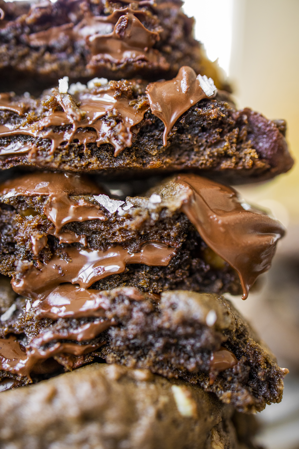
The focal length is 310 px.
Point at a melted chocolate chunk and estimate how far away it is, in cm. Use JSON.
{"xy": [87, 267], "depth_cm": 6.3}
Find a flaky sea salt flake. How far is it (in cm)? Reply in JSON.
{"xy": [108, 203], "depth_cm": 6.3}
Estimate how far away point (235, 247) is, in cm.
5.9
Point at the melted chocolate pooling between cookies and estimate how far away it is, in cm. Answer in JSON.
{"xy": [231, 227], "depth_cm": 5.9}
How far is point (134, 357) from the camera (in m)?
0.056
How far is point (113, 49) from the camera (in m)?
0.068
